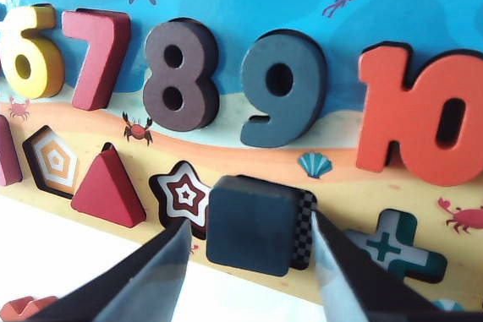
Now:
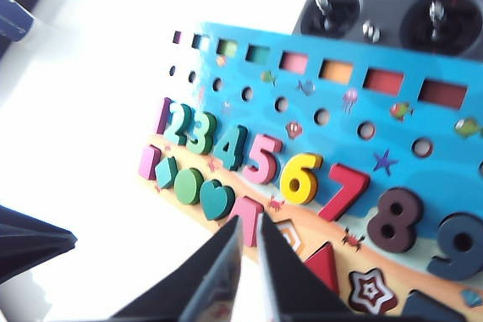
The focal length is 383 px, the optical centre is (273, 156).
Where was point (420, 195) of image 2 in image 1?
[207, 22]
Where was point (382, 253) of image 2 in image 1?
[180, 136]
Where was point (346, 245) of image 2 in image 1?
[132, 140]
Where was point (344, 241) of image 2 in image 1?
[127, 134]
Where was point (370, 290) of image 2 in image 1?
[185, 195]
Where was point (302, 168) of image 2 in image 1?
[23, 34]
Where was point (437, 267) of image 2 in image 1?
[254, 132]
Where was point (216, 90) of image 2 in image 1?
out of view
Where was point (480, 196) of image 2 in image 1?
out of view
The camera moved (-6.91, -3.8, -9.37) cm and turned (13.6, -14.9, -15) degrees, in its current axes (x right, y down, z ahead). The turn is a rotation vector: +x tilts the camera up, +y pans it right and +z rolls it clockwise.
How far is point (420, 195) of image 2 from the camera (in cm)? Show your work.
Same point in image 1: (207, 22)
Lens distortion: small
With the camera's turn undone = (207, 22) rotated by (-13.6, 14.9, 15) degrees = (331, 118)
Shift in x = 331 − 420 = -89 px
Pixels from centre = 331 − 273 = 58 px
Depth = (focal length × move right − pixels from centre × move ahead) / shift = (383 × (-6.91) − 58 × (-9.37)) / (-89) = (-2646.53 − (-543.46)) / (-89) = -2103.07 / (-89) = 23.6 cm
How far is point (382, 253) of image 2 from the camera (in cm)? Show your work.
Same point in image 1: (180, 136)
Lens distortion: small
With the camera's turn undone = (180, 136) rotated by (-13.6, 14.9, 15) degrees = (277, 216)
Shift in x = 277 − 382 = -105 px
Pixels from centre = 277 − 273 = 4 px
Depth = (focal length × move right − pixels from centre × move ahead) / shift = (383 × (-6.91) − 4 × (-9.37)) / (-105) = (-2646.53 − (-37.48)) / (-105) = -2609.05 / (-105) = 24.8 cm
